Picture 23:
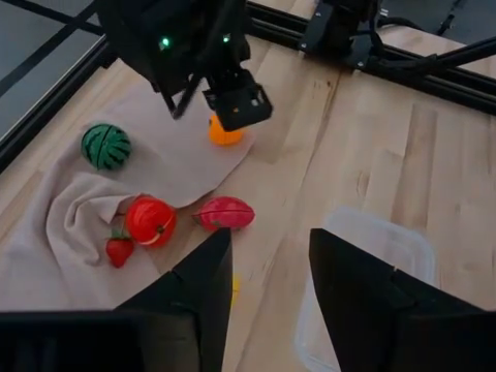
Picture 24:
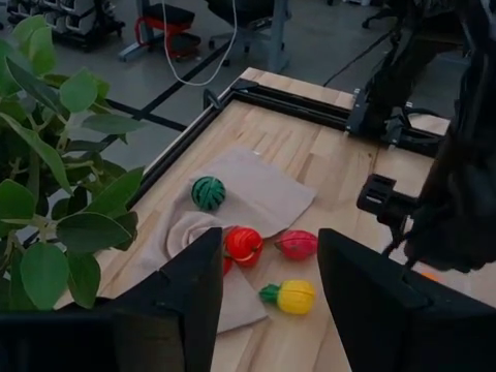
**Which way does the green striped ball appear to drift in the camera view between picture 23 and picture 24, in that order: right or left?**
right

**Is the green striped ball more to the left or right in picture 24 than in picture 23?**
right

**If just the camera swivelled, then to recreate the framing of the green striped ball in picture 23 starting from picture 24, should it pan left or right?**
right

